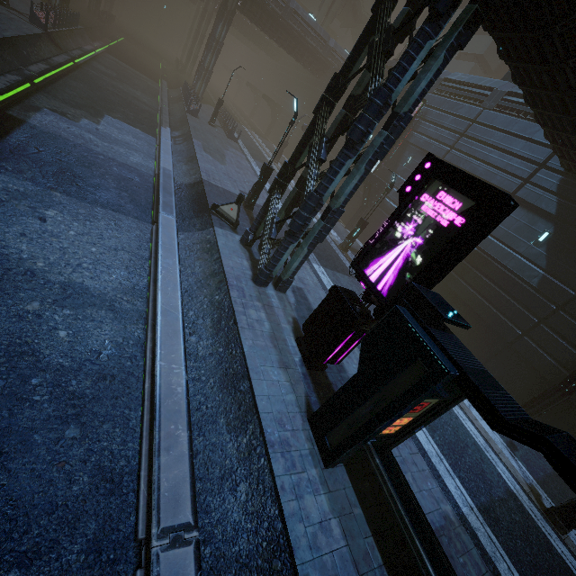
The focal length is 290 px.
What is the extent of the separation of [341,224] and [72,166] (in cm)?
2025

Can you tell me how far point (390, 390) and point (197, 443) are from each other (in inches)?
161

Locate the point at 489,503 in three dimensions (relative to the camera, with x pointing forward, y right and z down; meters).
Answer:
(8.16, 5.70, 6.11)

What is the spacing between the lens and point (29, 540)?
3969mm

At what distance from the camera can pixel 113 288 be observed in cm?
804

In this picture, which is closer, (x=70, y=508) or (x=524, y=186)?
(x=70, y=508)

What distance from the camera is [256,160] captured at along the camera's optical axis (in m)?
27.4

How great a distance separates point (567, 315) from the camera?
1352 cm

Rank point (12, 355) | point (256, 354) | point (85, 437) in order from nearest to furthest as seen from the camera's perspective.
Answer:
point (85, 437), point (12, 355), point (256, 354)

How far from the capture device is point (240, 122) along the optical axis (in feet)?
139

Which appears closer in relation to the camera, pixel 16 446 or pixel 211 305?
pixel 16 446

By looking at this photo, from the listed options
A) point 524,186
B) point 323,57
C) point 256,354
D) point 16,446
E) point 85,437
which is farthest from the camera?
point 323,57

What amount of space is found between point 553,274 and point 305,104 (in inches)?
1458

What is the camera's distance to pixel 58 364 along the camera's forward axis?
5812 millimetres

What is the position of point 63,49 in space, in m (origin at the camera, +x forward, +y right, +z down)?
(22.75, -17.74, -18.88)

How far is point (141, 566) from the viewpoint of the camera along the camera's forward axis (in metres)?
4.25

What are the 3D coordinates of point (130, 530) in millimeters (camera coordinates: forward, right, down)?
(4586, -2515, 3862)

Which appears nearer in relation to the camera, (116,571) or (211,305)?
(116,571)

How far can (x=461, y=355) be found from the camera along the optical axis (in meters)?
5.20

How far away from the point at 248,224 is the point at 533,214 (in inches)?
604

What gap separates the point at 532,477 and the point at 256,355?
38.0 ft

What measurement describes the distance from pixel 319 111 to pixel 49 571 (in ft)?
38.9

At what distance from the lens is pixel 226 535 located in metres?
4.99
